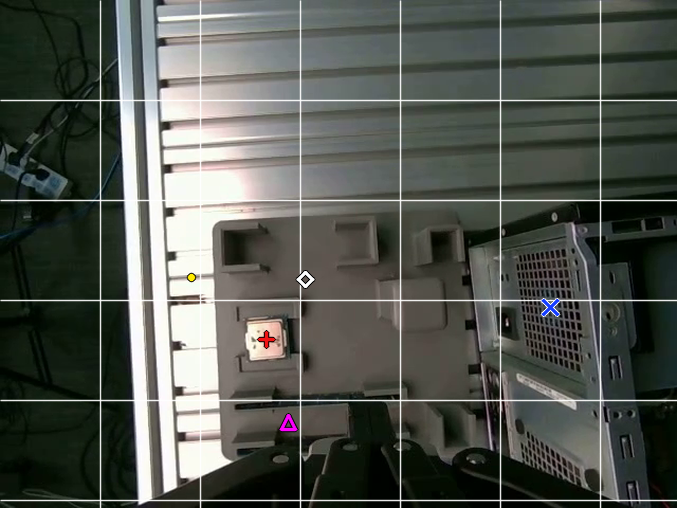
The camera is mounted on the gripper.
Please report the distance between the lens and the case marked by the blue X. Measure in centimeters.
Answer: 26.9 cm
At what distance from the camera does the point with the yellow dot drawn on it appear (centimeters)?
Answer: 37.4 cm
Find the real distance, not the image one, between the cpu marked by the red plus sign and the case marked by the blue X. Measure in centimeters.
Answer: 21.7 cm
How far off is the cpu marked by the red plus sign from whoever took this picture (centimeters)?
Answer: 35.1 cm
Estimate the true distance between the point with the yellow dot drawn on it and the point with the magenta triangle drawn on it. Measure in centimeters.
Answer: 15.3 cm
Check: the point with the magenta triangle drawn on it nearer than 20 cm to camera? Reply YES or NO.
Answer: NO
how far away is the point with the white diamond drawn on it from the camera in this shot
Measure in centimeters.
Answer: 36.8 cm
